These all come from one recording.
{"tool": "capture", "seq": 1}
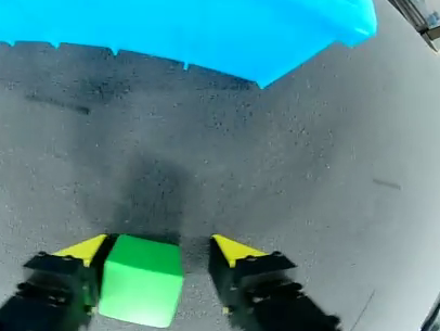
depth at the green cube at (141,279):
7.3 cm
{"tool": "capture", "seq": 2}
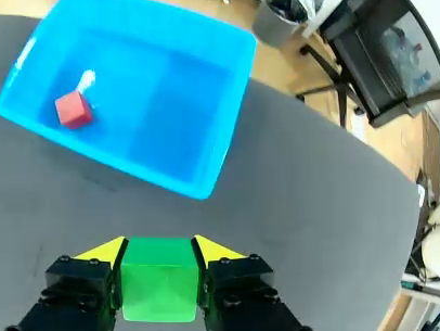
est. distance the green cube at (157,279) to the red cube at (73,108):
19.2 cm
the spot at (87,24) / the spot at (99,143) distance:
16.5 cm
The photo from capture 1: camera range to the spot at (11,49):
7.6 cm
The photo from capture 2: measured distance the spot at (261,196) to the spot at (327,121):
15.2 cm
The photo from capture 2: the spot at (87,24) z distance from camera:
21.8 cm
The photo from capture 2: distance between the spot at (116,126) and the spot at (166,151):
6.2 cm
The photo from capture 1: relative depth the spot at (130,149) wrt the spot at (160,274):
2.2 cm
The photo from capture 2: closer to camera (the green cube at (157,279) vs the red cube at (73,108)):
the green cube
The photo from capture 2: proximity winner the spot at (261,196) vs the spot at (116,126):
the spot at (116,126)
